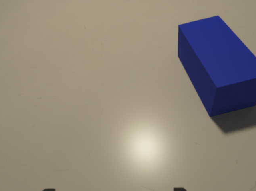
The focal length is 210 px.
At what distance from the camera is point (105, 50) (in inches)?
11.88

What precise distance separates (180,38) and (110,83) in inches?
3.90

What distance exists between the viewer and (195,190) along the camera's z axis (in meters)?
0.167

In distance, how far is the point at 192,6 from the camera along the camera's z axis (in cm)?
33.6

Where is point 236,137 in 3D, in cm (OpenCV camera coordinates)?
(10.0, 3.9, 18.8)

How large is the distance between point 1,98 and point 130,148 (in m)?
0.190

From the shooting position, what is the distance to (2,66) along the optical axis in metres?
0.321

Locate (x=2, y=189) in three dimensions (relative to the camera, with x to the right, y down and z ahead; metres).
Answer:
(-0.116, 0.088, 0.196)

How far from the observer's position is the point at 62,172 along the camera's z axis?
0.197m

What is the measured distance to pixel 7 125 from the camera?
245mm

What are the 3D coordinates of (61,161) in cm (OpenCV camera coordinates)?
(-6.4, 6.5, 20.4)

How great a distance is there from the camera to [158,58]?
0.894ft

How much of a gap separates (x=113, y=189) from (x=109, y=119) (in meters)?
0.072

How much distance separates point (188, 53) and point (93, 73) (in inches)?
4.84

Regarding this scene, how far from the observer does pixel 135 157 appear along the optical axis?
0.635 ft

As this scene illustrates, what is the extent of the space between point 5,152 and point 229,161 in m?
0.220

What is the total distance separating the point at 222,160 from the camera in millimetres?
178
